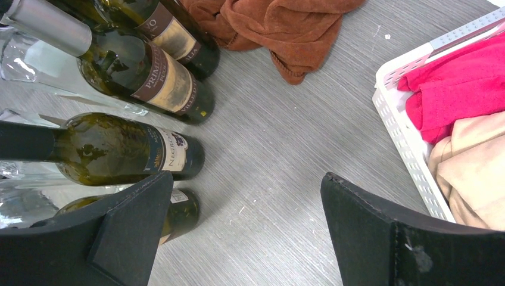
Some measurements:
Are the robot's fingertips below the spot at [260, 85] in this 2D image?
yep

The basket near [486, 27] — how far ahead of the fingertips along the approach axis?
18.1cm

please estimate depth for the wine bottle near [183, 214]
35.5cm

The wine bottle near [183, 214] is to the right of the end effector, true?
nope

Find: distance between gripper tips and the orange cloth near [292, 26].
29.8cm

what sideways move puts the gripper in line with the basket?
24.9cm right

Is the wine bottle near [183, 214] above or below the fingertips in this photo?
below

